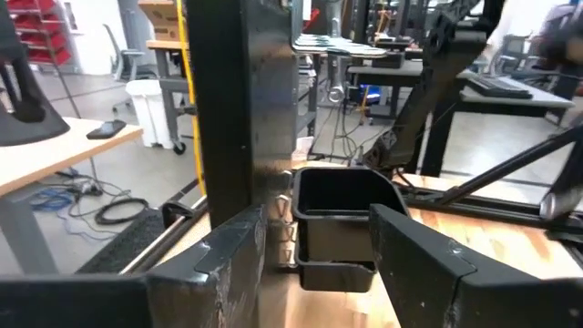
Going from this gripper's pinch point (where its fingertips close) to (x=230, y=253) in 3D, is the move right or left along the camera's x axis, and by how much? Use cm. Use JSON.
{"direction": "left", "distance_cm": 2.5}

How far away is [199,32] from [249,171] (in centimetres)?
5.4

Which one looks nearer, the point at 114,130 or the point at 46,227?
the point at 114,130

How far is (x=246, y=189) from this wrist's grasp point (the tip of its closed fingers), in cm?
3.3

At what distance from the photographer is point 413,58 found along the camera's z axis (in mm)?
1447

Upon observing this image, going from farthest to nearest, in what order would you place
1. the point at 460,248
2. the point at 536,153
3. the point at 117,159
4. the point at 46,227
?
the point at 117,159, the point at 46,227, the point at 536,153, the point at 460,248

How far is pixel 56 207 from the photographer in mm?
2063

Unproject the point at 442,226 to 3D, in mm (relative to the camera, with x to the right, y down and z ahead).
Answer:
(325, 131, 643)

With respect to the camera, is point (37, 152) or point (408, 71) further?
point (408, 71)

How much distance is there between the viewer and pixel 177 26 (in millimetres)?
2355

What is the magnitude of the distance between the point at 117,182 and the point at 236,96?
8.904 ft

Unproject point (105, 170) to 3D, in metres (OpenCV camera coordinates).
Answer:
(-1.686, 0.036, 2.614)

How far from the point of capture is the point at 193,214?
24.71 inches

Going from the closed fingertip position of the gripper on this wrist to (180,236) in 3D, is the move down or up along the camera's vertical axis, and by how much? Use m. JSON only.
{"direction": "down", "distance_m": 0.119}

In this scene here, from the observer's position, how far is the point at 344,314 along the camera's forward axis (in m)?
0.437

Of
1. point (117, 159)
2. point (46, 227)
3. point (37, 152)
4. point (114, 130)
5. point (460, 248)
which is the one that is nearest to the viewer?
point (460, 248)

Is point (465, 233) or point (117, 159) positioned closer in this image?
point (465, 233)

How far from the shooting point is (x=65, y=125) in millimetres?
1056

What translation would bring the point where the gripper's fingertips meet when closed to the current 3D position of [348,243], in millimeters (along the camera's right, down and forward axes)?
(50, 66, 215)

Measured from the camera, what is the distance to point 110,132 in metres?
1.039

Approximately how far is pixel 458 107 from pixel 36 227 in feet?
5.666

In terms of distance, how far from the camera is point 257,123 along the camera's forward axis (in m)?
0.124

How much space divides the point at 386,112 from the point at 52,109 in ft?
11.275

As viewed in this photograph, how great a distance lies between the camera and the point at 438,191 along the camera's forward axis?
0.730 meters

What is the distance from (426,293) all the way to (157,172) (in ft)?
9.311

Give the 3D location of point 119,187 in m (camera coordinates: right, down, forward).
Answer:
(-1.397, 0.164, 2.350)

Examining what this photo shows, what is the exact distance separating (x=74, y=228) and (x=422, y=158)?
2.083 metres
